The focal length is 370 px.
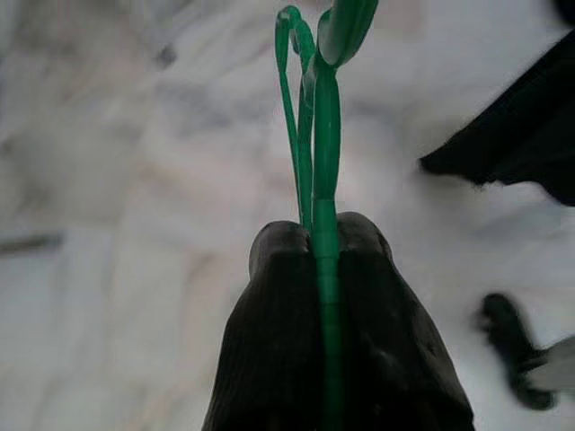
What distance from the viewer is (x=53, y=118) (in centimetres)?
79.1

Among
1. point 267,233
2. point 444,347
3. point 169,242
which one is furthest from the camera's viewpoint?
point 169,242

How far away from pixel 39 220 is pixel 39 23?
18.20 inches

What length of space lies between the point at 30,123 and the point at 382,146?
76.9cm

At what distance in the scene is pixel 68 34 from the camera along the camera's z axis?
0.826 m

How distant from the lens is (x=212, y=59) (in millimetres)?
801

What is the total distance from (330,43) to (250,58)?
0.801m

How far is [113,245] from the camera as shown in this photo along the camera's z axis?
74.9cm

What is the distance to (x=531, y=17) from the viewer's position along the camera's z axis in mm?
820

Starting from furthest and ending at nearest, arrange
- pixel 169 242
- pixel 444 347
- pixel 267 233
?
pixel 169 242 > pixel 267 233 > pixel 444 347

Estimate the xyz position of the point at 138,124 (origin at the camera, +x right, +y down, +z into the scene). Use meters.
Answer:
(-0.331, -0.197, 0.781)

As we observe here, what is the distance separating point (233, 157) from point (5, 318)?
575 millimetres

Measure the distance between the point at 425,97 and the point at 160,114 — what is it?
1.888 ft

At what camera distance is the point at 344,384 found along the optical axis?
0.203 ft

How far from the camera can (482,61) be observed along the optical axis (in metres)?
0.800

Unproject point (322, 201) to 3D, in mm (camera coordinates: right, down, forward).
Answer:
(7, -3, 78)

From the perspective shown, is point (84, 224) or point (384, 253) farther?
point (84, 224)

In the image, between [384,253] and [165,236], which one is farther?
[165,236]

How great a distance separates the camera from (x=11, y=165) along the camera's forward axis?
78.3 cm

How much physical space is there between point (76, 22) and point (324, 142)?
100.6cm

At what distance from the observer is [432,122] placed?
30.49 inches

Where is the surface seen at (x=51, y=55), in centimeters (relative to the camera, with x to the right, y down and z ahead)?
(-54.6, -36.4, 81.7)
